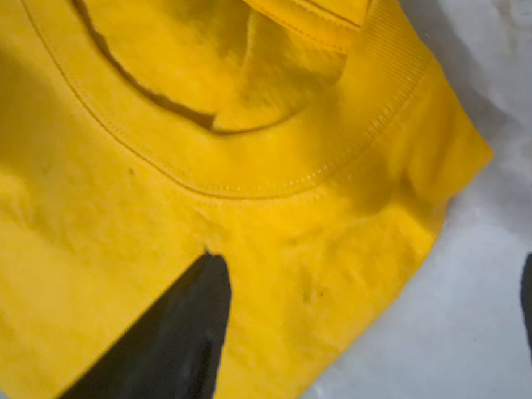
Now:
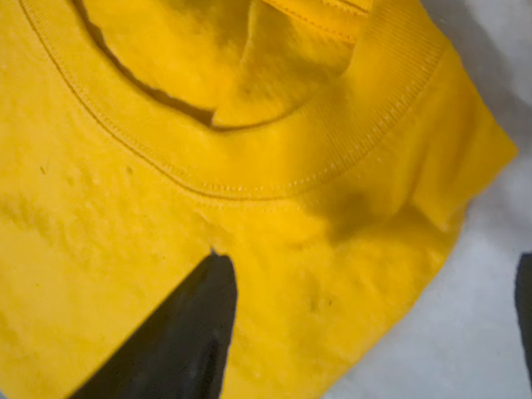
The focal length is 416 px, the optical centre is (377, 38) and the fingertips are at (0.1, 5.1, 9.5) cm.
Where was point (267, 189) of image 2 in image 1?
[264, 188]
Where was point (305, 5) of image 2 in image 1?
[301, 18]
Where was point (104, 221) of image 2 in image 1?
[105, 219]
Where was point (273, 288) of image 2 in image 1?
[268, 281]
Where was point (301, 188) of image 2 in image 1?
[296, 188]
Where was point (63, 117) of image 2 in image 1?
[67, 120]
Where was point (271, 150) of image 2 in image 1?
[268, 152]
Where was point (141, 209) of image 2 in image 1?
[142, 208]
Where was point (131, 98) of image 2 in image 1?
[134, 103]
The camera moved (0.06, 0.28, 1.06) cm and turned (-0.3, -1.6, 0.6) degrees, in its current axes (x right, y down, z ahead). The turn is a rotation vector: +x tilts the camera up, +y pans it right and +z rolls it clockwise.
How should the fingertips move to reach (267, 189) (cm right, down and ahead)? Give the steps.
In image 1: (264, 188)
Lens distortion: small
Without the rotation = (264, 188) rotated by (0.3, 1.6, -0.6) degrees = (278, 186)
Disparity in x = 278 - 267 = 11 px
Pixels from centre = 278 - 377 = -99 px
Depth = (focal length * move right - pixels from centre * move ahead) / disparity = (416 * 0.06 - (-99) * 1.06) / 11 = (24.96 - (-104.94)) / 11 = 129.9 / 11 = 11.8 cm
Right of the camera: about -3.1 cm
Down from the camera: about 4.0 cm
Offset = (right, down, depth) - fingertips = (-3.1, 4.0, 11.8) - (0.1, 5.1, 9.5) = (-3.2, -1.1, 2.3) cm
Between the fingers? no
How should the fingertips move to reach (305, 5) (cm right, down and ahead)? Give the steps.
In image 1: (301, 18)
Lens distortion: small
Without the rotation = (301, 18) rotated by (0.3, 1.6, -0.6) degrees = (313, 17)
Disparity in y = 17 - 5 = 12 px
Pixels from centre = 17 - 38 = -21 px
Depth = (focal length * move down - pixels from centre * move ahead) / disparity = (416 * 0.28 - (-21) * 1.06) / 12 = (116.48 - (-22.26)) / 12 = 138.74 / 12 = 11.6 cm
Right of the camera = (x - centre x) * depth / focal length = (305 - 377) * 11.6 / 416 = -2.0 cm
Down from the camera = (y - centre y) * depth / focal length = (5 - 38) * 11.6 / 416 = -0.9 cm
Offset = (right, down, depth) - fingertips = (-2.0, -0.9, 11.6) - (0.1, 5.1, 9.5) = (-2.1, -6.0, 2.1) cm
Between the fingers? no
